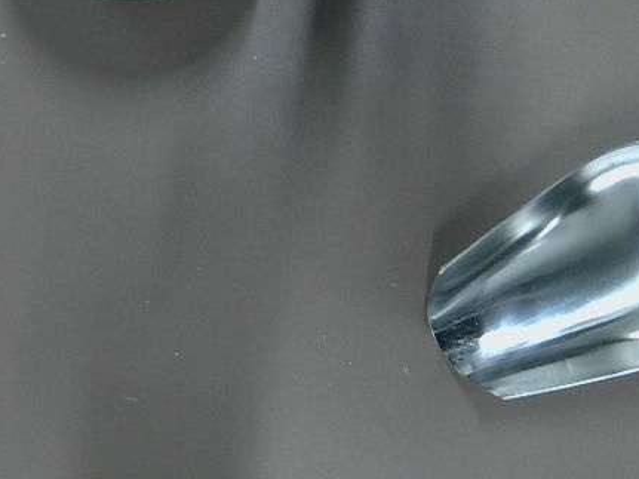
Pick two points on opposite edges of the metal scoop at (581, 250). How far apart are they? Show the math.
Real size: about 9.2 cm
Edges: (565, 178), (611, 376)
Size in pixels = sqrt((611 - 565)^2 + (376 - 178)^2) = 203 px
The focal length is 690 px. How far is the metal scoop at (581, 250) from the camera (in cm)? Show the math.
Depth = focal length * real size / size in pixels = 690 * 9.2 / 203 = 31.3 cm
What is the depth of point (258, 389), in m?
0.341
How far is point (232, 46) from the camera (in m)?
0.347
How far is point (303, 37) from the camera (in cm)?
34.5
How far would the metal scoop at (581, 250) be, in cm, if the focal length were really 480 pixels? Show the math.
Depth = focal length * real size / size in pixels = 480 * 9.2 / 203 = 21.8 cm
